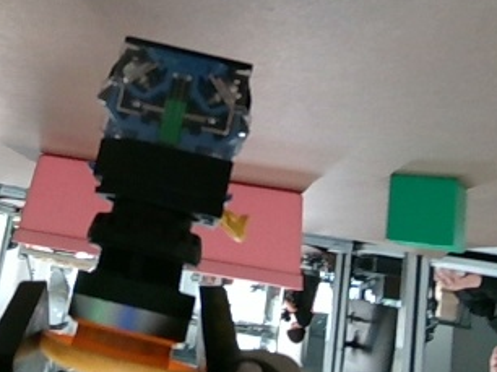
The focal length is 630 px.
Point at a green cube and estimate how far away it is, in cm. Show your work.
Location: (427, 205)
Edges: (389, 209), (465, 215)
Size in the image = sqrt((465 - 389)^2 + (215 - 209)^2) = 76 px
True size: about 5.4 cm
Depth = focal length * true size / size in the image = 630 * 5.4 / 76 = 44.8 cm
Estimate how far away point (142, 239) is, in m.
0.14
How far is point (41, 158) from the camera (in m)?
0.72
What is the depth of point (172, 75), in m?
0.15
